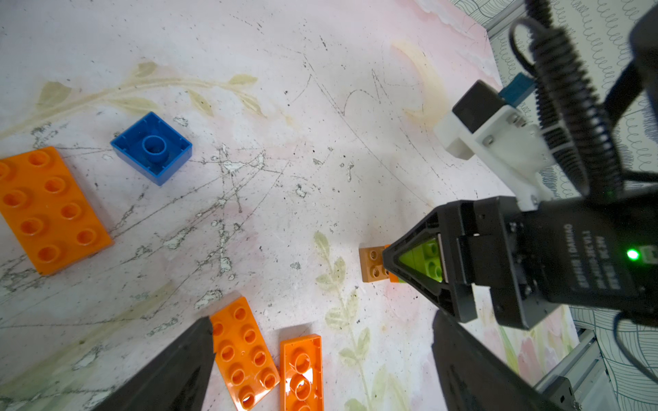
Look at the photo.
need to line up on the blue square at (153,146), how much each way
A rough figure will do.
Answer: left by 115 mm / up by 48 mm
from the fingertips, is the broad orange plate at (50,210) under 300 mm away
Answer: yes
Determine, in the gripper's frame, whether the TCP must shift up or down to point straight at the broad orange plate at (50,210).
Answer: up
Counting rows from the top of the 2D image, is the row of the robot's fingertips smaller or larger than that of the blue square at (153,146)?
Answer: larger
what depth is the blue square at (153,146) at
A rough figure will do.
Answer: 155 mm
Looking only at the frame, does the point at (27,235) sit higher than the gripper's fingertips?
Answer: yes
